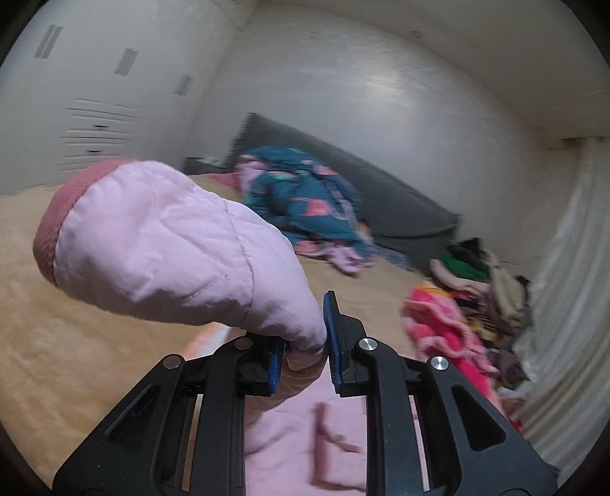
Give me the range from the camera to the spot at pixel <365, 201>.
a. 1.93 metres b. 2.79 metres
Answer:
a.
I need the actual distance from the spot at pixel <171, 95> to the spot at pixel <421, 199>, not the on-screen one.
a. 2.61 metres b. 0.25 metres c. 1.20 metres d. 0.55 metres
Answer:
a.
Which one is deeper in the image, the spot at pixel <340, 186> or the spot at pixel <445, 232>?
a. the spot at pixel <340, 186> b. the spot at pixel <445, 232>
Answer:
b.
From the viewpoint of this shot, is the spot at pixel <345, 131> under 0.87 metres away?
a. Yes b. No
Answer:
b.
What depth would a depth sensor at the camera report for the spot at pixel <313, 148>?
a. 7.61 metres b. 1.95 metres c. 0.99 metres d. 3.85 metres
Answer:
b.
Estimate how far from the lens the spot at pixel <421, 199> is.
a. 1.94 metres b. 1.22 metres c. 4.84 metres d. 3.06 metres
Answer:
a.
